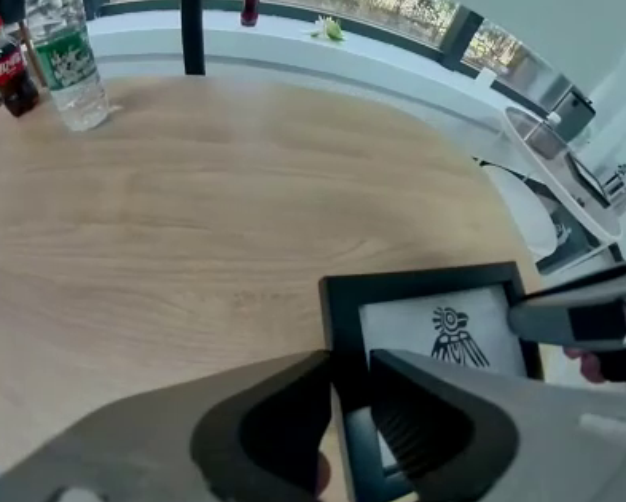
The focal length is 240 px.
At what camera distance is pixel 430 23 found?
2.322 feet

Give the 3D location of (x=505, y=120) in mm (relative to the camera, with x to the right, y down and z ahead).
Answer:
(551, -370, 500)

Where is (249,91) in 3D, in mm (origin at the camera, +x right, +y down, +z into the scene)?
(-90, -211, 279)

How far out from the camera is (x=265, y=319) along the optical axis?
0.160 meters

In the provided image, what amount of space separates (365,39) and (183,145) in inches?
38.18

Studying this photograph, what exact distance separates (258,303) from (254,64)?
2.800 ft

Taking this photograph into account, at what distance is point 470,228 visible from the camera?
0.237 m

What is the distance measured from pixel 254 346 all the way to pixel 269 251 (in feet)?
0.229

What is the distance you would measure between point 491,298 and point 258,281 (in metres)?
0.155

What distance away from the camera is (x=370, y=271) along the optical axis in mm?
190

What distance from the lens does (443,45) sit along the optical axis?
2.457 ft

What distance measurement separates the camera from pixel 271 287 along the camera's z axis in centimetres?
17.1

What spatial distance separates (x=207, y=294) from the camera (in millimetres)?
161

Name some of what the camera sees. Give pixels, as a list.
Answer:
- clear water bottle [66, 39]
- dark cola bottle [5, 67]

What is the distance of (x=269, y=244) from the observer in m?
0.186

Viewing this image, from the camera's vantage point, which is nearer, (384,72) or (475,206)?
(475,206)

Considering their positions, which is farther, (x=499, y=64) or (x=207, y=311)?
(x=499, y=64)
